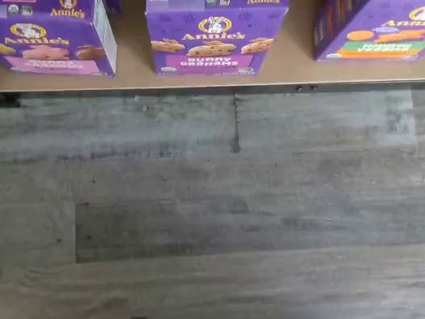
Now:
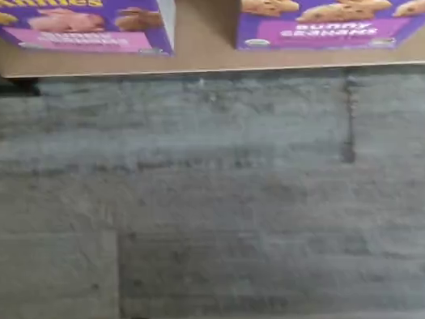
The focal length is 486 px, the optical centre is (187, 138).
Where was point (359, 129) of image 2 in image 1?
[242, 130]
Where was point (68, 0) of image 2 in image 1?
[49, 40]
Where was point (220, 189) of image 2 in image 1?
[148, 171]
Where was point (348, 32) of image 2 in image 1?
[221, 63]
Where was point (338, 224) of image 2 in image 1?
[228, 193]
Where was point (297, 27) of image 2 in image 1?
[188, 59]
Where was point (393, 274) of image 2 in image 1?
[264, 226]
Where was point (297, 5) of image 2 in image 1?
[183, 46]
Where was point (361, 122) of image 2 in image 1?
[243, 125]
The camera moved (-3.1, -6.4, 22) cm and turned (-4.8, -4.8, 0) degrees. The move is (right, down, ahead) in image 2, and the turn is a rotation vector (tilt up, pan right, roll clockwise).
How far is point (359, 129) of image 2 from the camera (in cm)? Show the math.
Match in image 1: (242, 130)
Lens distortion: small
With the camera's turn undone = (242, 130) rotated by (4.8, 4.8, 0) degrees = (284, 89)
Disparity in x = 284 - 359 = -75 px
Pixels from centre = 284 - 187 = 97 px
Depth = (focal length * move right - pixels from centre * move ahead) / disparity = (486 * (-3.1) - 97 * 22) / (-75) = (-1506.6 - 2134) / (-75) = -3640.6 / (-75) = 48.5 cm
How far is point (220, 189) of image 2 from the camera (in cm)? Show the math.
Match in image 1: (148, 171)
Lens distortion: small
With the camera's turn undone = (148, 171) rotated by (4.8, 4.8, 0) degrees = (189, 130)
Disparity in y = 130 - 189 = -59 px
Pixels from centre = 130 - 138 = -8 px
Depth = (focal length * move down - pixels from centre * move ahead) / disparity = (486 * (-6.4) - (-8) * 22) / (-59) = (-3110.4 - (-176)) / (-59) = -2934.4 / (-59) = 49.7 cm
